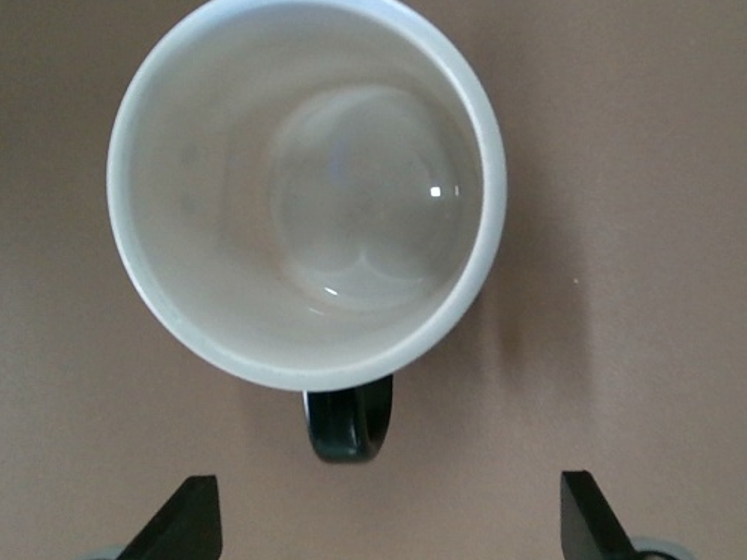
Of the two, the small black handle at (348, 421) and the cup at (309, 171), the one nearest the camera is the small black handle.
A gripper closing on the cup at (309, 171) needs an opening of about 0.097 metres.
